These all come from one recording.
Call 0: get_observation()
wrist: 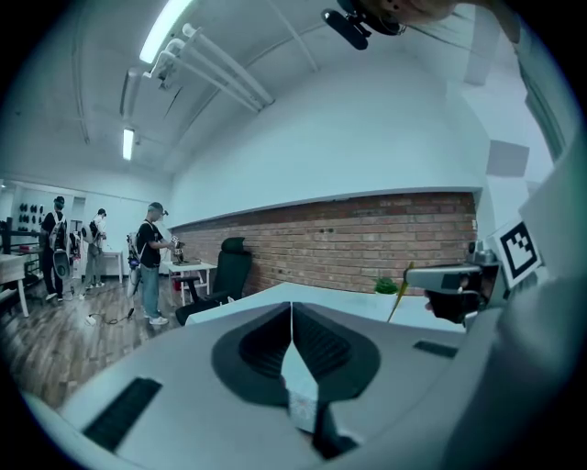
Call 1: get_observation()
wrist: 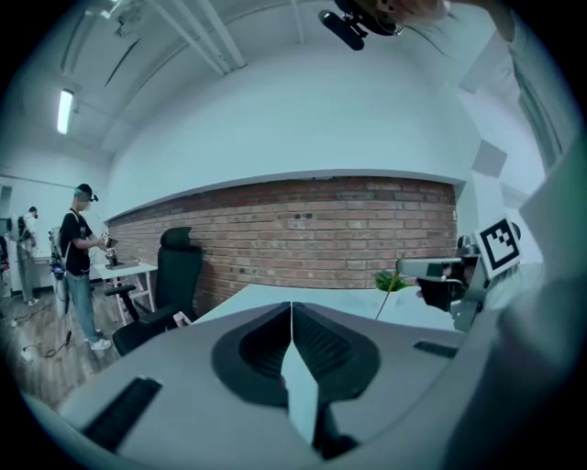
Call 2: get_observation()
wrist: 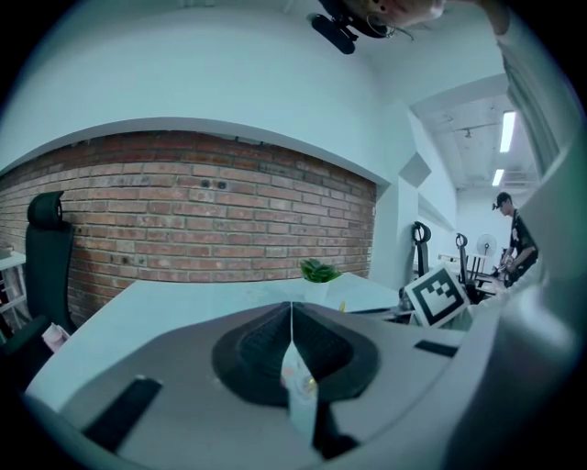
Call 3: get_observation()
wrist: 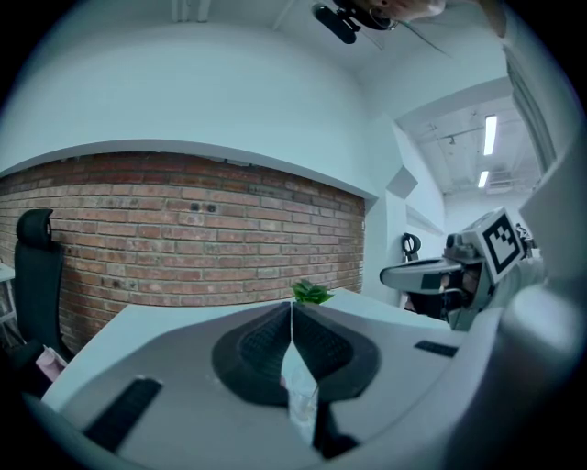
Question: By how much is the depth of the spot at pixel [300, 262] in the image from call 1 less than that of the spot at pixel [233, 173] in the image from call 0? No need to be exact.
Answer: 0.7 m

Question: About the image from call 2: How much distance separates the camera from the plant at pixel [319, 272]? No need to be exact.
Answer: approximately 0.5 m

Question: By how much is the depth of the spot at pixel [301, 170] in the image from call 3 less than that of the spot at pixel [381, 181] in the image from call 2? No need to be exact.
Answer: 0.2 m

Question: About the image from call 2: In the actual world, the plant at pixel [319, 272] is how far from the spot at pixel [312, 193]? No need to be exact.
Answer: approximately 0.4 m

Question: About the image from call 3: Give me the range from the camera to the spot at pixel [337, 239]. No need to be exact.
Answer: approximately 0.9 m

